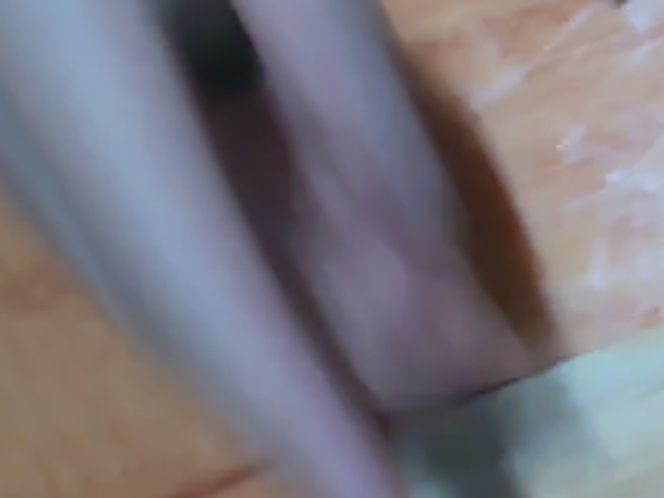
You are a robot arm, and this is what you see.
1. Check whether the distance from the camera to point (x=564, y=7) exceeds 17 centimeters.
Yes.
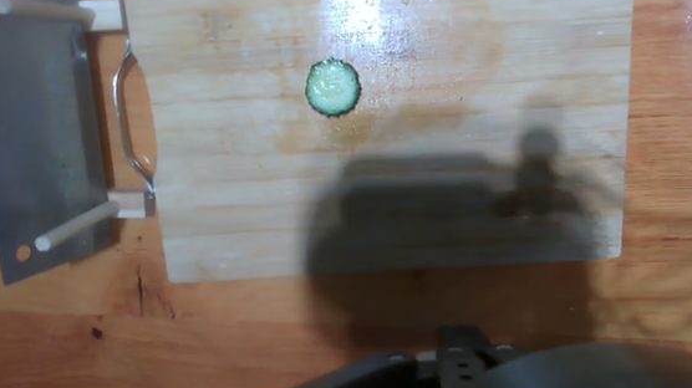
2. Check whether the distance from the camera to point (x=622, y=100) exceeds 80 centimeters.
No.
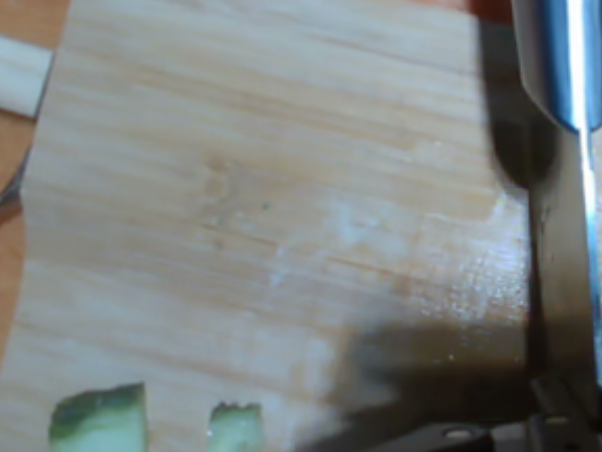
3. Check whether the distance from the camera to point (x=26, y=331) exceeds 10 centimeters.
Yes.
